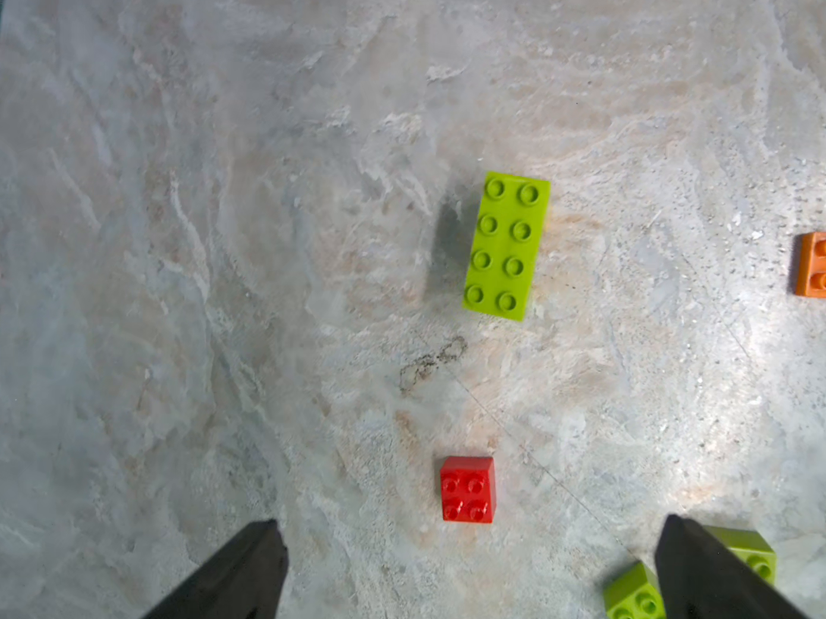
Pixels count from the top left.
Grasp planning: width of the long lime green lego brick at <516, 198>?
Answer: roughly 3.2 cm
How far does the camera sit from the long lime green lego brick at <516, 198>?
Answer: roughly 19.1 cm
